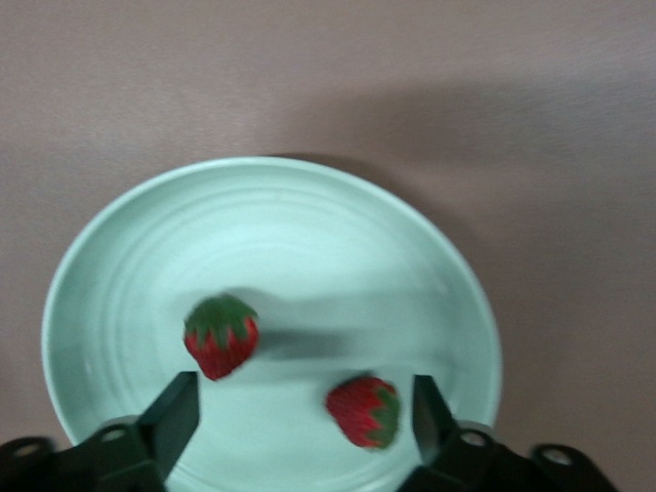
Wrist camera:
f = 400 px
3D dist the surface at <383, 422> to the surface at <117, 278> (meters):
0.134
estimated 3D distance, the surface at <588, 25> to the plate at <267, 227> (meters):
0.150
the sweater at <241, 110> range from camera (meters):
Not in view.
